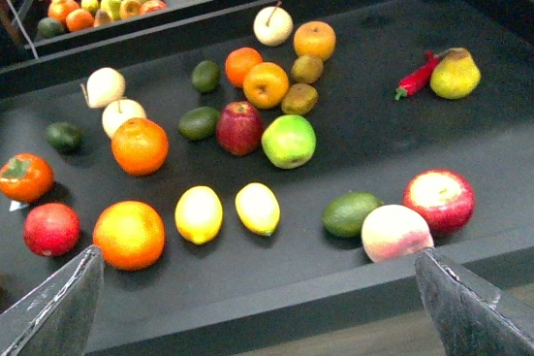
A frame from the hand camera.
**If the robot shifts sideways to the camera's left, does it go toward or away from the lime?
(a) away from
(b) toward**
(a)

**To bring the orange at (129, 236) within the gripper's grasp, should the gripper travel toward the camera image's right side?
(a) no
(b) yes**
(a)

**In image pixels, stepping by dx = x of the orange at (129, 236) minus x of the lime moves you which way, left or right?
(a) left
(b) right**
(a)

